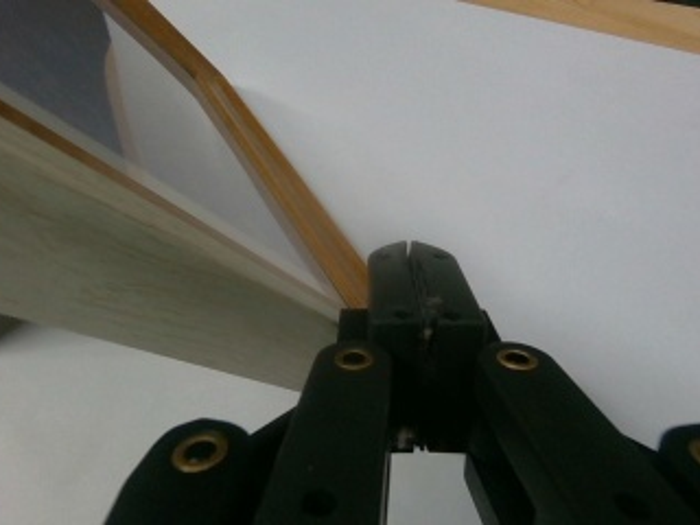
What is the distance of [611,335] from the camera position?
17.2 centimetres

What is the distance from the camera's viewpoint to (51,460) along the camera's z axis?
177 mm

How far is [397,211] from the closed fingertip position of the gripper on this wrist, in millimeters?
118

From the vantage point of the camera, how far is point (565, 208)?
21.0 centimetres

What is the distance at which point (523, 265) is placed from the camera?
19.6cm

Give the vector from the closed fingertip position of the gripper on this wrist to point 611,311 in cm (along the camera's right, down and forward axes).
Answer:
(8.8, 1.2, 6.5)

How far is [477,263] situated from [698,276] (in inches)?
3.30

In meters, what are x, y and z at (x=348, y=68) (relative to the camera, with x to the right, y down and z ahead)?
(0.000, -0.125, 0.307)

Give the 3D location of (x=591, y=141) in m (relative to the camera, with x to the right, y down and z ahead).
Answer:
(0.121, -0.061, 0.233)

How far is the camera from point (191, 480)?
5.4cm

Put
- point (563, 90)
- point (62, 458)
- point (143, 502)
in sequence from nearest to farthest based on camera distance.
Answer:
point (143, 502) < point (62, 458) < point (563, 90)

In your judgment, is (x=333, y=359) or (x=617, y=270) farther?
(x=617, y=270)

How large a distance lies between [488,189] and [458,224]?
26 mm

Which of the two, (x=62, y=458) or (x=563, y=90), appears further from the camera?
(x=563, y=90)

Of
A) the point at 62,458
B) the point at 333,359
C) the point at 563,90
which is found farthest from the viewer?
the point at 563,90

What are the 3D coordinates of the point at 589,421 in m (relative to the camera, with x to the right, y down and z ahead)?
(0.030, 0.020, 0.058)

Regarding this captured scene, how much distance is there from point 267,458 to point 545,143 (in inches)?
8.79

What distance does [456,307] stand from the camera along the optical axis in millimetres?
84

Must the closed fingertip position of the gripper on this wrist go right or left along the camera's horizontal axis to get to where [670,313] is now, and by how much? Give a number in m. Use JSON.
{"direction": "right", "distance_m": 0.108}

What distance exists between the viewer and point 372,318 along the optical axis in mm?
83

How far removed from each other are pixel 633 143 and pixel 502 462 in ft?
0.707

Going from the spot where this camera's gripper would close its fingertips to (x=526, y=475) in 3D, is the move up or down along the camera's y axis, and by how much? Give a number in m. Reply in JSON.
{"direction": "down", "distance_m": 0.019}

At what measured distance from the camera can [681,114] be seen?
0.236 meters

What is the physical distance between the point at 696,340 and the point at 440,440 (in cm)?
13.5

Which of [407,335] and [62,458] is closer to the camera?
[407,335]

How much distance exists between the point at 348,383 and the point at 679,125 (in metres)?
0.247

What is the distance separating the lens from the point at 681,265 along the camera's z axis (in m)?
0.184
